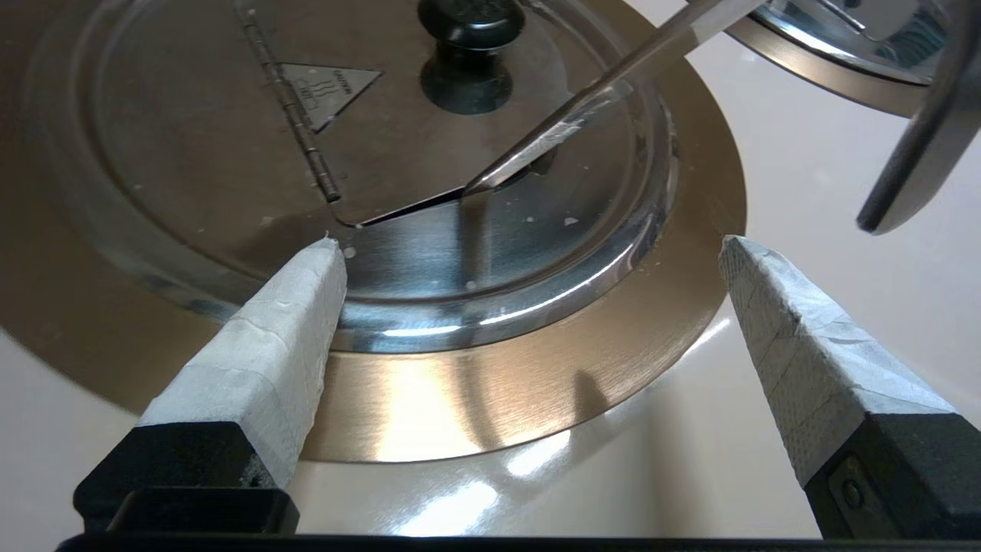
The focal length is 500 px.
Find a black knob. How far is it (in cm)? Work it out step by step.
Location: (478, 25)
Edges: (423, 25), (523, 25)
Apparent span = 523 - 423 = 100 px
Real span ~ 3.9 cm
Depth = focal length * real span / apparent span = 500 * 3.9 / 100 = 19.5 cm
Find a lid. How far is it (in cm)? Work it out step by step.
Location: (257, 121)
Edges: (57, 175), (674, 175)
Apparent span = 674 - 57 = 617 px
Real span ~ 21.5 cm
Depth = focal length * real span / apparent span = 500 * 21.5 / 617 = 17.4 cm
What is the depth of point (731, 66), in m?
0.27
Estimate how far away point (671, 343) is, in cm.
16.4
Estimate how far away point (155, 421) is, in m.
0.07
